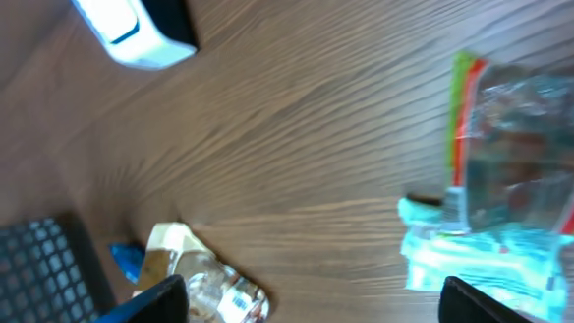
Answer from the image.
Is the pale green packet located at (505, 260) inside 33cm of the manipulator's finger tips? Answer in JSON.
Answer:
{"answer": true}
